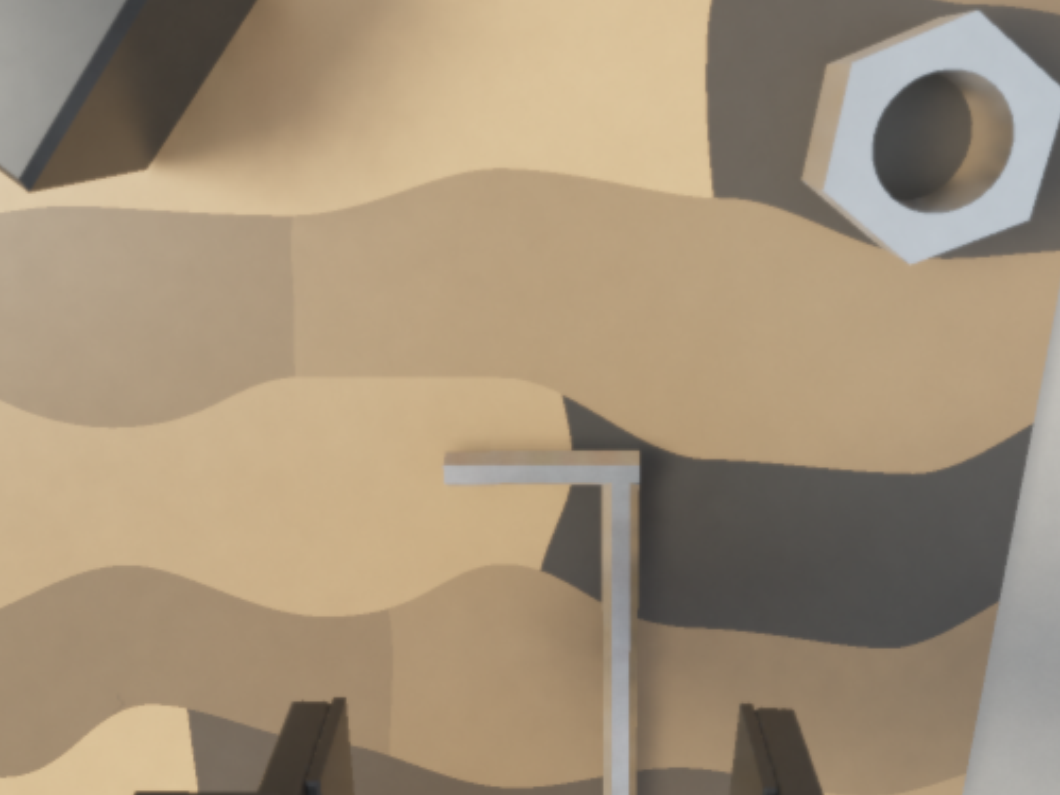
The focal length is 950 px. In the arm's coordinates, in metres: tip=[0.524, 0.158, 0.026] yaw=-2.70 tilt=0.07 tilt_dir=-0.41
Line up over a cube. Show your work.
Cube: at (24, 1)
Where the gripper would land: (554, 613)
Gap right in the image ≈ -0.055 m
Gap up in the image ≈ 0.088 m
Image right, in the arm's axes = (cos(yaw), sin(yaw)) = (cos(-2.70), sin(-2.70)) = (-0.904, -0.427)
Image up, in the arm's axes = (-sin(yaw), cos(yaw)) = (0.427, -0.904)
Move = gap right × image right + gap up × image up = -0.055 × (-0.904, -0.427) + 0.088 × (0.427, -0.904) = (0.087, -0.056) m
Goal = tip + move = (0.524, 0.158) + (0.087, -0.056) = (0.611, 0.102) m
Distance to move = √(0.087² + (-0.056)²) = 0.103 m
Lined up to begin with (within 0.02 m)? 0.103 ≥ 0.02, so no
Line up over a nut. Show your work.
Nut: at (990, 160)
Where the gripper would land: (554, 613)
Gap right in the image ≈ 0.053 m
Gap up in the image ≈ 0.073 m
Image right, in the arm's axes = (cos(yaw), sin(yaw)) = (cos(-2.70), sin(-2.70)) = (-0.904, -0.427)
Image up, in the arm's axes = (-sin(yaw), cos(yaw)) = (0.427, -0.904)
Move = gap right × image right + gap up × image up = 0.053 × (-0.904, -0.427) + 0.073 × (0.427, -0.904) = (-0.017, -0.089) m
Goal = tip + move = (0.524, 0.158) + (-0.017, -0.089) = (0.507, 0.069) m
Distance to move = √((-0.017)² + (-0.089)²) = 0.091 m
Lined up to begin with (within 0.02 m)? 0.091 ≥ 0.02, so no
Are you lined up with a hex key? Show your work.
Hex key: at (617, 602)
Where the gripper would land: (554, 613)
Gap right in the image ≈ 0.009 m
Gap up in the image ≈ 0.006 m
Image right, in the arm's axes = (cos(yaw), sin(yaw)) = (cos(-2.70), sin(-2.70)) = (-0.904, -0.427)
Image up, in the arm's axes = (-sin(yaw), cos(yaw)) = (0.427, -0.904)
Move = gap right × image right + gap up × image up = 0.009 × (-0.904, -0.427) + 0.006 × (0.427, -0.904) = (-0.006, -0.009) m
Goal = tip + move = (0.524, 0.158) + (-0.006, -0.009) = (0.518, 0.149) m
Distance to move = √((-0.006)² + (-0.009)²) = 0.011 m
Lined up (within 0.02 m)? 0.011 < 0.02, so yes
